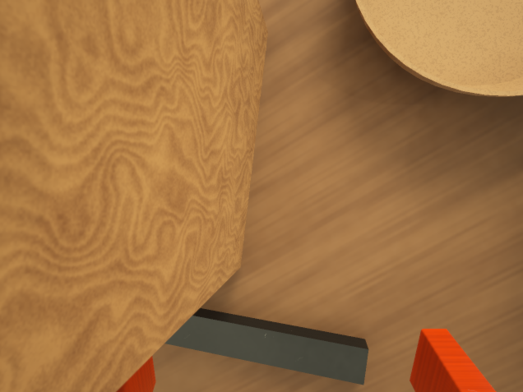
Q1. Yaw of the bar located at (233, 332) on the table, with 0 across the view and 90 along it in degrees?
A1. About 7°

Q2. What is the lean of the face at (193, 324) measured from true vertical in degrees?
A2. About 90°

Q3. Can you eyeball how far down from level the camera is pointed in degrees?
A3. About 81°

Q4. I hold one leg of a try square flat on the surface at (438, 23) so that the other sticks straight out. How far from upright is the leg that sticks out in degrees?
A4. About 0°

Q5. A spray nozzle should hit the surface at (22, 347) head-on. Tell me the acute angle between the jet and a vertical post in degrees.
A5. About 90°

